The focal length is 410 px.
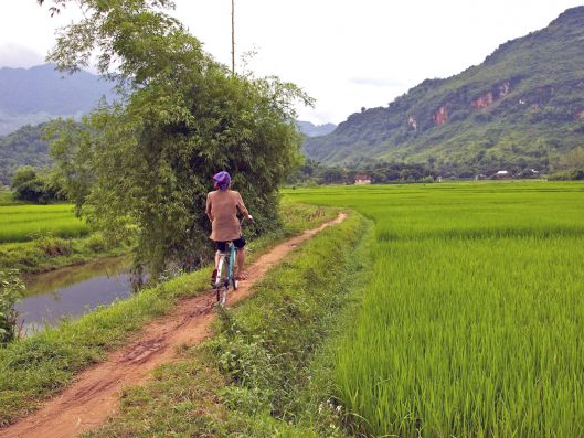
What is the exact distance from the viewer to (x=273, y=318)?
5.65m

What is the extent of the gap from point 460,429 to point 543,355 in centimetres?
126

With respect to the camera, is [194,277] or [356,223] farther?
[356,223]

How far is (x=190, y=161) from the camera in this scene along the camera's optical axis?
34.5 feet

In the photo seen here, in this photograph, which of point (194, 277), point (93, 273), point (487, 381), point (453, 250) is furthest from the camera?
point (93, 273)

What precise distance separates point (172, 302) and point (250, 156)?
5806 millimetres

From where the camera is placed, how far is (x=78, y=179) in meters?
12.2

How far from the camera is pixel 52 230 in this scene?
16213mm

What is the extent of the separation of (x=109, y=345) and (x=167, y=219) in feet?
17.0

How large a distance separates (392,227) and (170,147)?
24.2 ft

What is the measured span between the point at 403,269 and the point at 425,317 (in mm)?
2822

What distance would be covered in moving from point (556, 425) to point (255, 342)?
2.88 m

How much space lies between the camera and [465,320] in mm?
4770

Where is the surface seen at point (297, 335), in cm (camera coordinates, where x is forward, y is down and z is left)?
(569, 160, -8)

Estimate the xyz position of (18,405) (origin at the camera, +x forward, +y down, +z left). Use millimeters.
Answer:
(3505, 1558, 2293)

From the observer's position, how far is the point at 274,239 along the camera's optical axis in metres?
11.9

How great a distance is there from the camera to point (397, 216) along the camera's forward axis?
1685 centimetres

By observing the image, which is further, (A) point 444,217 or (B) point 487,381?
(A) point 444,217

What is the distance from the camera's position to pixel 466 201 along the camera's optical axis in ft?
79.2

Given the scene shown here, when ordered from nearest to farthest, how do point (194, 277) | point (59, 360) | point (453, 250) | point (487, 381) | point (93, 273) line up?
1. point (487, 381)
2. point (59, 360)
3. point (194, 277)
4. point (453, 250)
5. point (93, 273)

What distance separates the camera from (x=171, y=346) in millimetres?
4787

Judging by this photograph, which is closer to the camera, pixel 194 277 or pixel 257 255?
pixel 194 277

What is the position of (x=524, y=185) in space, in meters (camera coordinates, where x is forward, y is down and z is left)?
(42.80, -3.49, -24.36)
